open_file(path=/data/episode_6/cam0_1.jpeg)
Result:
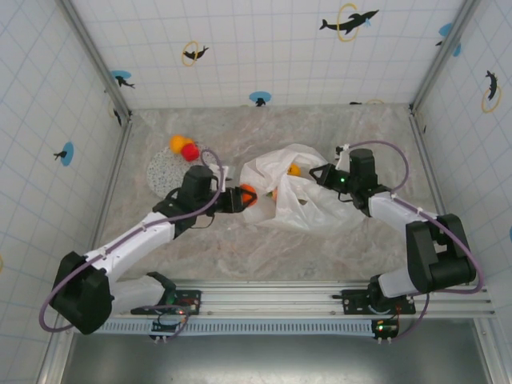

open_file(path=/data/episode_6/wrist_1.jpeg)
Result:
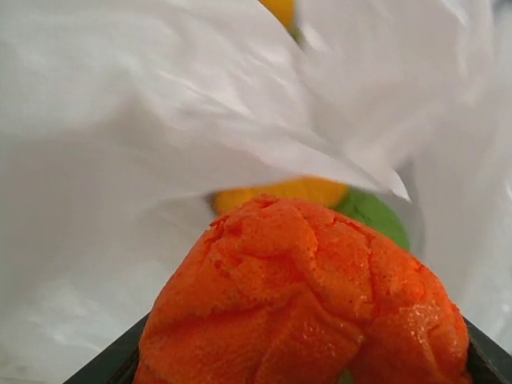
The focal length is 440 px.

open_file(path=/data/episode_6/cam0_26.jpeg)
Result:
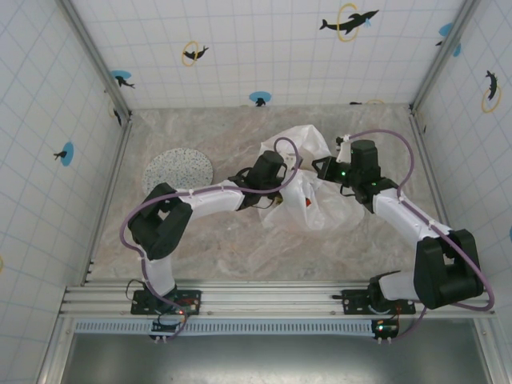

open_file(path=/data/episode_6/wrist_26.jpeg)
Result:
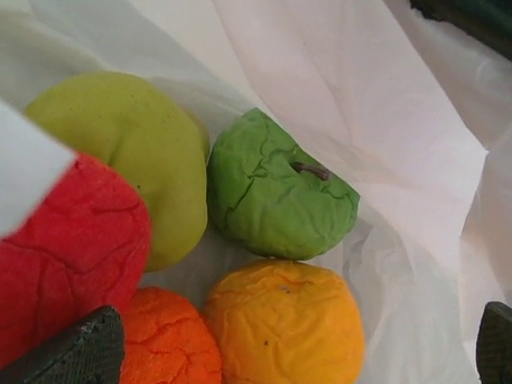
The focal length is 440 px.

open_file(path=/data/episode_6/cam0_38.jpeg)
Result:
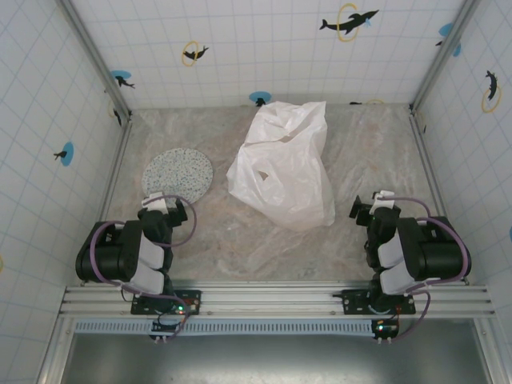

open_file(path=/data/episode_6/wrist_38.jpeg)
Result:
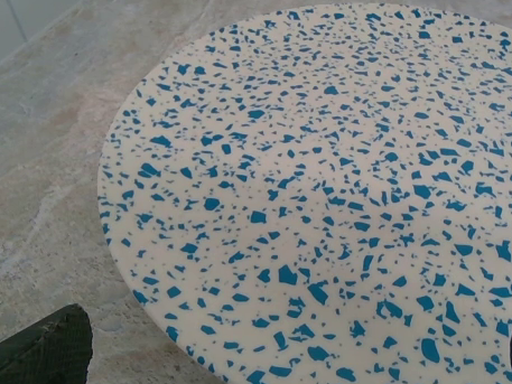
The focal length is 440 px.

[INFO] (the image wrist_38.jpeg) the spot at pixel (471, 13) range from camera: 29.1 centimetres
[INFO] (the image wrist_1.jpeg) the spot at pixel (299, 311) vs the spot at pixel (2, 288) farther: The spot at pixel (2, 288)
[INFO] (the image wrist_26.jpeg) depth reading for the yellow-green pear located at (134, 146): 14.5 centimetres
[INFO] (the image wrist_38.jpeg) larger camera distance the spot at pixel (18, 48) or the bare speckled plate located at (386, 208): The spot at pixel (18, 48)
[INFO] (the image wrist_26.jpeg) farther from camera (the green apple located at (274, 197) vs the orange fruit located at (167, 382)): The green apple
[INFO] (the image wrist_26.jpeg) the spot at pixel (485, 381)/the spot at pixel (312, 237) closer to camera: The spot at pixel (485, 381)
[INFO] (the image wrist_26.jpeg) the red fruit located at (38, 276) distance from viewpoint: 9.3 centimetres
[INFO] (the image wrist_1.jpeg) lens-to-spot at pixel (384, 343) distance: 6.8 centimetres
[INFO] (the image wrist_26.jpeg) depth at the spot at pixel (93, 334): 8.6 centimetres
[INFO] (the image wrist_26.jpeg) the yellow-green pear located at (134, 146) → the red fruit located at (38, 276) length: 6.0 centimetres
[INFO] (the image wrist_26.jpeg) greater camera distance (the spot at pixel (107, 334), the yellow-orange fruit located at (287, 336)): The yellow-orange fruit located at (287, 336)
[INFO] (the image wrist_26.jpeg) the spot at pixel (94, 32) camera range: 21.2 centimetres
